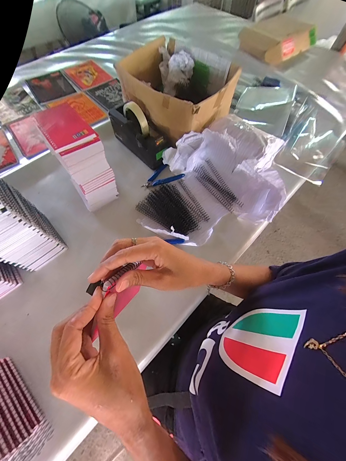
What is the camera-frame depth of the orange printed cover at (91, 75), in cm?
77.0
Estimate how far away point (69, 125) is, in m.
0.35
